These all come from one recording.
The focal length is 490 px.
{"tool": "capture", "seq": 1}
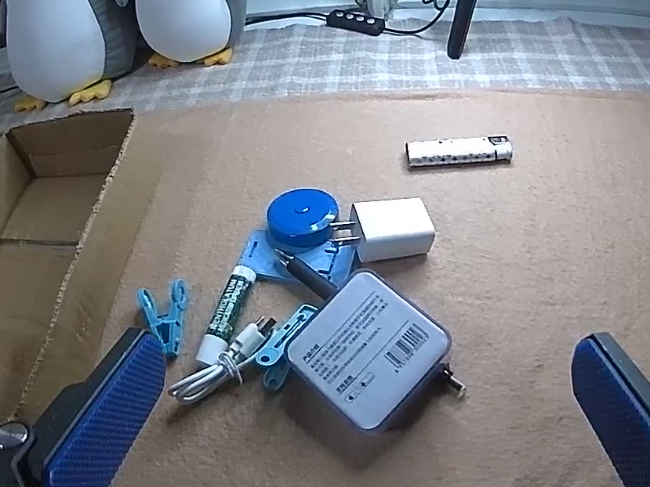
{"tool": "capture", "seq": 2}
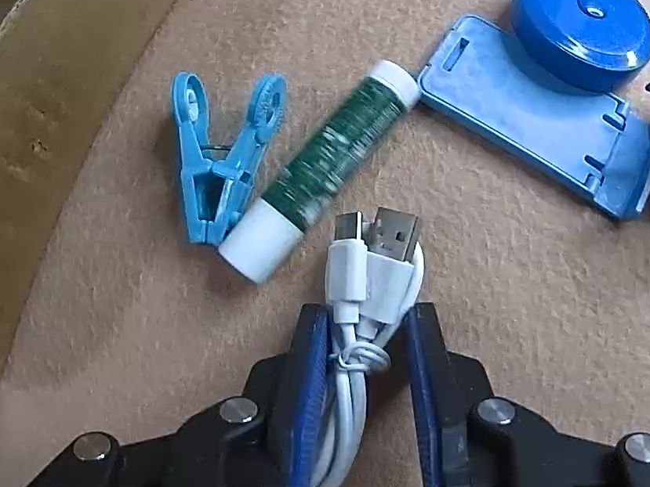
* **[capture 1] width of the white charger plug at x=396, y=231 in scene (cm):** 4.7
